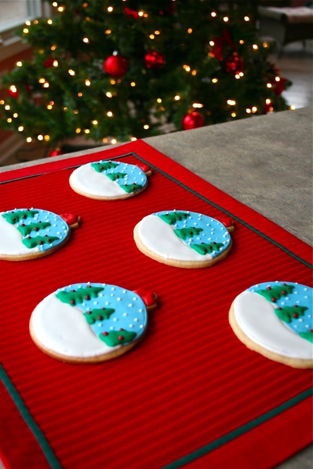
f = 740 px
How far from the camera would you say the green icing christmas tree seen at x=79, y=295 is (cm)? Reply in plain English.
Approximately 52.0 cm.
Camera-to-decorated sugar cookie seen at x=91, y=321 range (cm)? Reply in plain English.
Maybe 49.7 cm.
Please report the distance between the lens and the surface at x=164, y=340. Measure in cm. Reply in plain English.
50.1 cm.
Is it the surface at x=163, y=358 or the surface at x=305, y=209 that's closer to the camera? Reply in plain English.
The surface at x=163, y=358 is closest.
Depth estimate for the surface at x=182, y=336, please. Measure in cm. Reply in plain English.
Looks like 50.5 cm.
